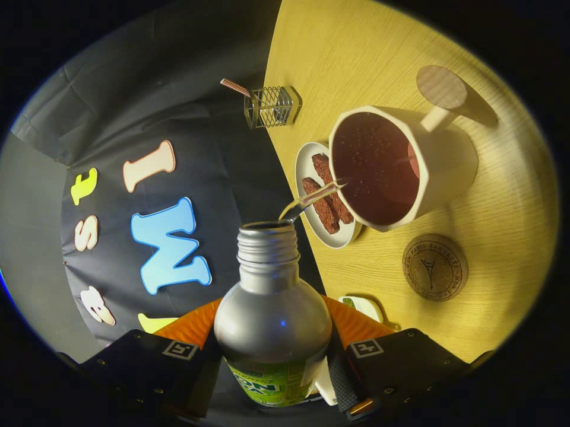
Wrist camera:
Q: Pick the farther one: the bottle at column 272, row 308 or the brownie plate at column 304, row 160.
A. the bottle
B. the brownie plate
A: B
Q: Distance, the brownie plate at column 304, row 160 to the bottle at column 272, row 308?
A. 33.3 centimetres
B. 67.3 centimetres
C. 135.7 centimetres
D. 273.8 centimetres
A: A
Q: which of the point at column 155, row 259 and the point at column 270, row 313 does the camera see from farther away
A. the point at column 155, row 259
B. the point at column 270, row 313
A: A
Q: Need depth of the point at column 299, row 315 from the camera.
A. 2.6 centimetres
B. 14.8 centimetres
C. 8.2 centimetres
D. 4.6 centimetres
A: C
Q: Not the pixel distance, the real one: how far is the point at column 379, row 255 from the point at column 342, row 127?
A. 20.5 centimetres
B. 49.5 centimetres
C. 31.9 centimetres
A: A
